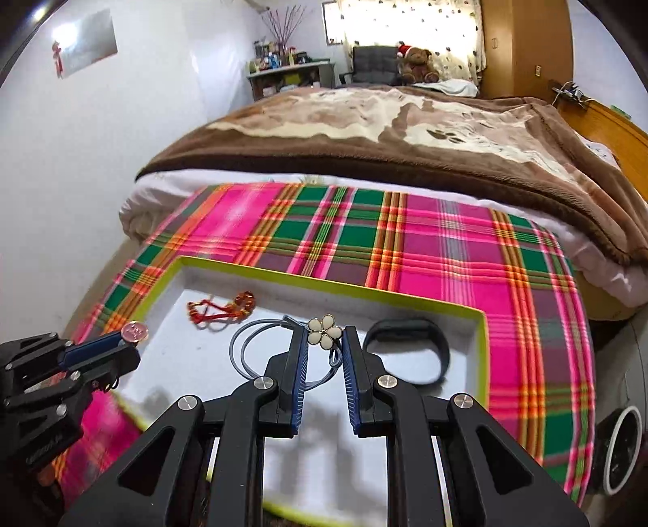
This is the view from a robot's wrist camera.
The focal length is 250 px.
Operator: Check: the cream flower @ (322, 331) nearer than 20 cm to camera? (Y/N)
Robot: Y
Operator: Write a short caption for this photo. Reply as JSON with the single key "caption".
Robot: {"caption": "Robot grippers reach over a tray of small accessories on a plaid cloth in a bedroom"}
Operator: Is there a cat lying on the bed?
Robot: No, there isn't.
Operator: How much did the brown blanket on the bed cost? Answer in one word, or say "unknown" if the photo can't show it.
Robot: Unknown
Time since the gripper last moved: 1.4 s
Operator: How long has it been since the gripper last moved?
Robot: 1.4 s
